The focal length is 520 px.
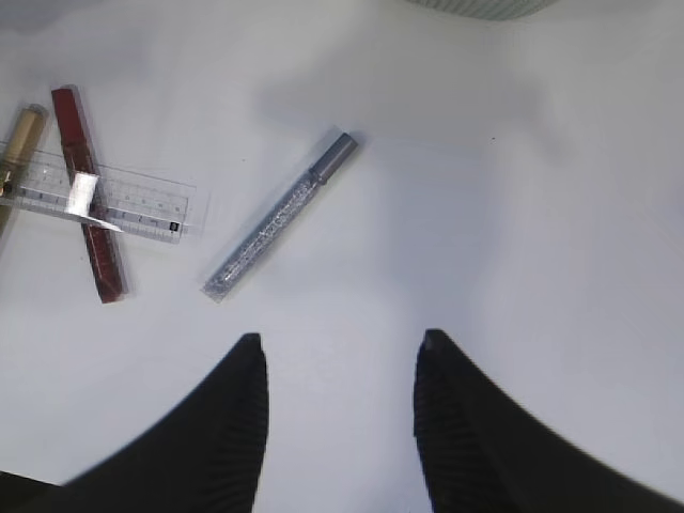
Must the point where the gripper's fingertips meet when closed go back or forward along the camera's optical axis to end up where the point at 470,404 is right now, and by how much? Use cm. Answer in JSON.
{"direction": "back", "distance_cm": 3.5}

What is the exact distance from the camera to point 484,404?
0.09m

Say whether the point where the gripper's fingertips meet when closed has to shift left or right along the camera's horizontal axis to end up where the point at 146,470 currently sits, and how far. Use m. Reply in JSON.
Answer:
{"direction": "left", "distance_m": 0.024}

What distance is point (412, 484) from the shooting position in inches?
13.12

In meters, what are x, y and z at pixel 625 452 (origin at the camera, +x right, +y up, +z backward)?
(0.175, -0.135, -0.330)

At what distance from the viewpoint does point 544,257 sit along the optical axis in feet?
1.06

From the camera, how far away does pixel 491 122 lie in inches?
12.51

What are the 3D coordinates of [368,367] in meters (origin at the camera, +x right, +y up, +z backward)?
(0.015, -0.082, -0.329)

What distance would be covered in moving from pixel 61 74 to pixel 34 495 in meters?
0.27

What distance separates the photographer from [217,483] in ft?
0.25

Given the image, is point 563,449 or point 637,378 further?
point 637,378

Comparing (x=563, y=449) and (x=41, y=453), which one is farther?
(x=41, y=453)

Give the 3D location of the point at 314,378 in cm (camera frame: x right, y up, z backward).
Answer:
(-1.9, -9.0, -33.0)

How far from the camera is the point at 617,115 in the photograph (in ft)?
1.04

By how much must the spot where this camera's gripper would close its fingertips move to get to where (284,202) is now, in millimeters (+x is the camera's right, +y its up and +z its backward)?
(-35, 45, -193)

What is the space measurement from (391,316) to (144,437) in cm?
25.7

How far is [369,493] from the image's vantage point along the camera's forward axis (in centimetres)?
33.4

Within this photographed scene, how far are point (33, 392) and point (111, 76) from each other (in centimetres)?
20.3

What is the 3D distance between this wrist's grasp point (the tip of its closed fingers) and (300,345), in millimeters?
213

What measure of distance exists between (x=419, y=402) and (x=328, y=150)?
218 mm

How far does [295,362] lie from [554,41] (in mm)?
250

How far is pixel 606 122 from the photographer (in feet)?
1.04

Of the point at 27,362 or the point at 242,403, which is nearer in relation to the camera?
the point at 242,403

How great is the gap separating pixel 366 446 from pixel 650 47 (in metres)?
0.30

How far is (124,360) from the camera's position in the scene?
1.085 ft
